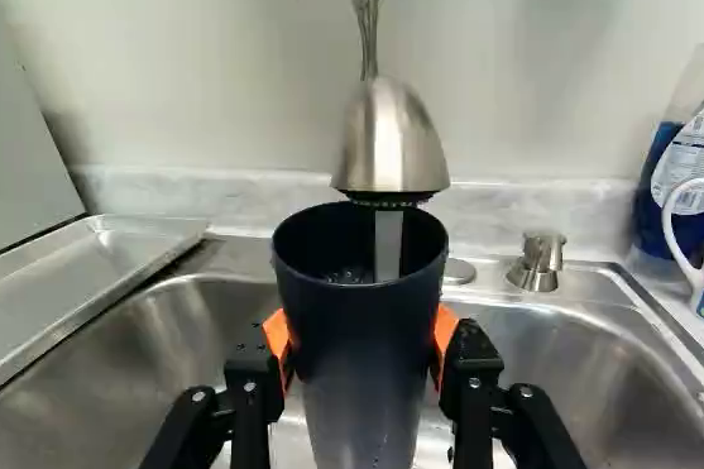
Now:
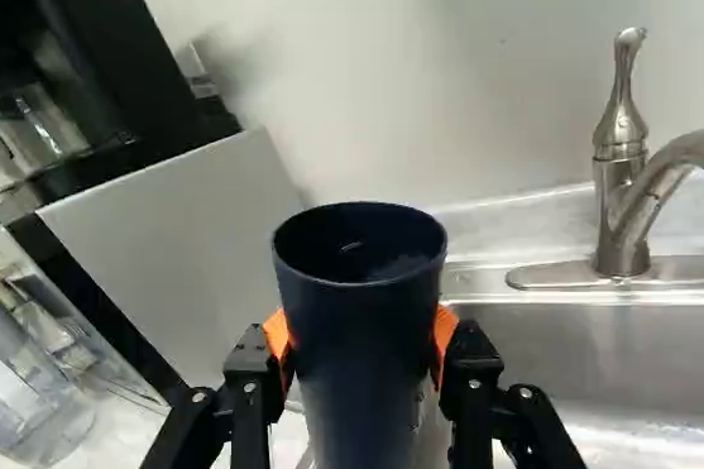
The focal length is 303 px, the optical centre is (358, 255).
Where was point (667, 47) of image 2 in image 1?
[438, 50]
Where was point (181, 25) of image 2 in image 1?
out of view
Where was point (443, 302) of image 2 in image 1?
[198, 275]
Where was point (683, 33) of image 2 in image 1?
[451, 39]
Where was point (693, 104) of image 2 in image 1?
[453, 114]
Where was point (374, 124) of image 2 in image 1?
[159, 50]
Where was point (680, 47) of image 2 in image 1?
[448, 53]
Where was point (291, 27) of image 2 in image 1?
out of view
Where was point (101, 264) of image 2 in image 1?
out of view
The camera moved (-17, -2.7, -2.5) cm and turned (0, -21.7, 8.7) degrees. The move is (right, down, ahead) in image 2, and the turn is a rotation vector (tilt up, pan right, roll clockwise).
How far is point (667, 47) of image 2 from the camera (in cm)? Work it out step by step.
Match in image 1: (438, 50)
Lens distortion: too large to triangulate
Depth by eye: about 32.5 cm
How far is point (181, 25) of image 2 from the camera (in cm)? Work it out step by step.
Match in image 1: out of view, so can't triangulate
Depth by eye: about 56.6 cm
